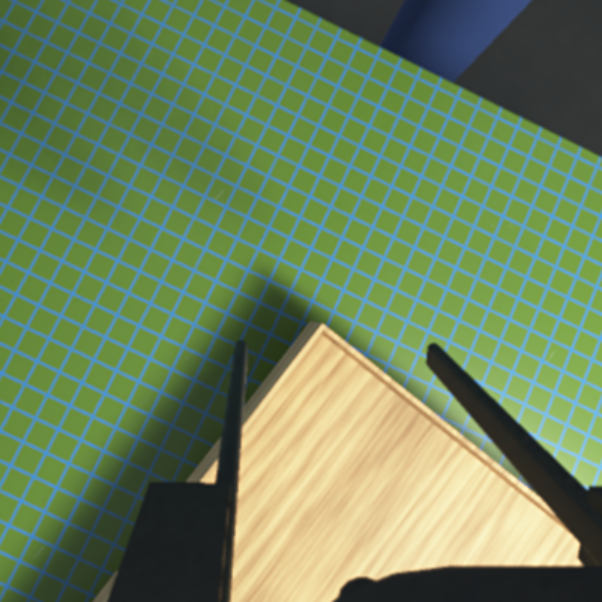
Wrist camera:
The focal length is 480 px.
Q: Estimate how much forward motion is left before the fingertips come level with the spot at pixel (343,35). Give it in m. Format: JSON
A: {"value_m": 0.134}
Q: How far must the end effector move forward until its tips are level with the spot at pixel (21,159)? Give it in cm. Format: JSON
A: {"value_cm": 10.5}
